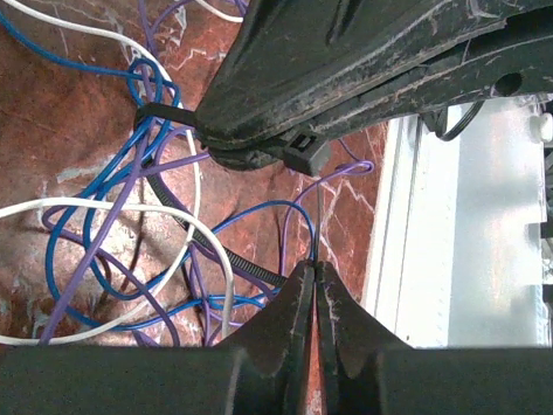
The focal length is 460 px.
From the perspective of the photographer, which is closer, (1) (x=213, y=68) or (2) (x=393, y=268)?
(1) (x=213, y=68)

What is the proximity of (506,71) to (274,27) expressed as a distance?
0.198ft

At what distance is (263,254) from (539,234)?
2.156 ft

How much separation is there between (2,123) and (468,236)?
407 millimetres

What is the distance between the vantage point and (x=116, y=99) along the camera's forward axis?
0.551ft

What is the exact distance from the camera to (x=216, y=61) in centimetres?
20.9

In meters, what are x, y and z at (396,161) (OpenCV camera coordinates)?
(0.091, -0.034, 0.338)

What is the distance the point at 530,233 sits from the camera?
2.160 feet

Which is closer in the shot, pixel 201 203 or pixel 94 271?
pixel 94 271

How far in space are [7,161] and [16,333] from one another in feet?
0.161

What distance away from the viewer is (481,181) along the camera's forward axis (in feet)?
1.626

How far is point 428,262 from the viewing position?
36.1 cm

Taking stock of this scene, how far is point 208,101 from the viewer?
0.100 meters

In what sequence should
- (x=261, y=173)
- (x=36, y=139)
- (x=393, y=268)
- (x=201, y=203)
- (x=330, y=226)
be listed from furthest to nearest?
(x=393, y=268) → (x=330, y=226) → (x=261, y=173) → (x=201, y=203) → (x=36, y=139)

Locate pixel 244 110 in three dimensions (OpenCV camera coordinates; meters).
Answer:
(-0.006, -0.020, 0.096)

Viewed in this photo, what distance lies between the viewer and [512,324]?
0.530 m

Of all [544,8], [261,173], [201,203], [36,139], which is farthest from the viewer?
[261,173]

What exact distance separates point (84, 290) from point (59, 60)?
0.243 ft

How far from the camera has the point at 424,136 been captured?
0.386 meters

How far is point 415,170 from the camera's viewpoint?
14.23 inches

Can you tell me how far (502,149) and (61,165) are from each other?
1.894 ft

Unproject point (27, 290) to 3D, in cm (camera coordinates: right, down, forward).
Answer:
(-7.2, 2.4, 13.8)
